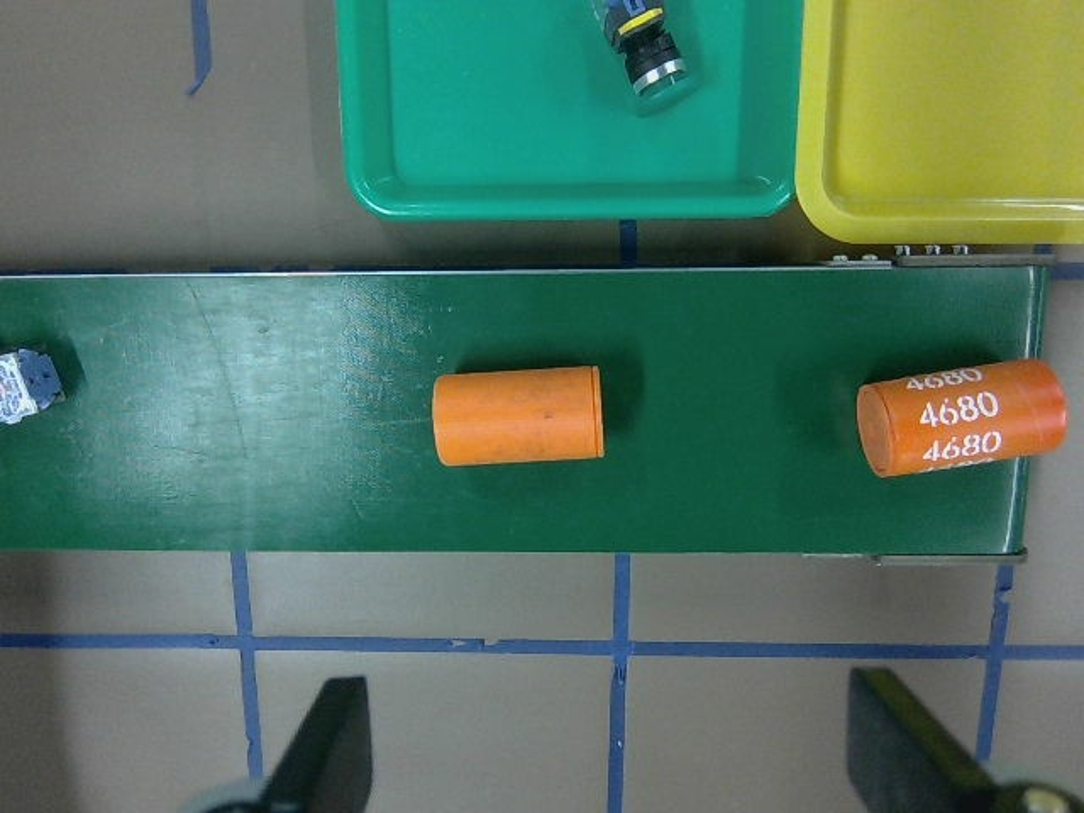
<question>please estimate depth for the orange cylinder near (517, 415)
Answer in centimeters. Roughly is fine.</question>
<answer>38 centimeters</answer>
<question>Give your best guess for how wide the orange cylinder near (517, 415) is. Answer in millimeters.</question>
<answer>44 millimeters</answer>
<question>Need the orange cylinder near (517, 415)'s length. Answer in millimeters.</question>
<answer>80 millimeters</answer>
